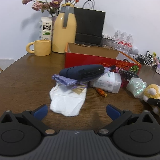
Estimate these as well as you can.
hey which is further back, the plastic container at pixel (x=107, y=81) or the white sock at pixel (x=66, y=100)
the plastic container
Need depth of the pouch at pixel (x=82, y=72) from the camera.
18.2 cm
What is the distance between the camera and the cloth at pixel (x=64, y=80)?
18.8 cm
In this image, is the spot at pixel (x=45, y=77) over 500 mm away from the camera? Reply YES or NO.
NO
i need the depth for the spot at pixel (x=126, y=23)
63.3 cm
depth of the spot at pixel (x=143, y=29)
64.2 cm
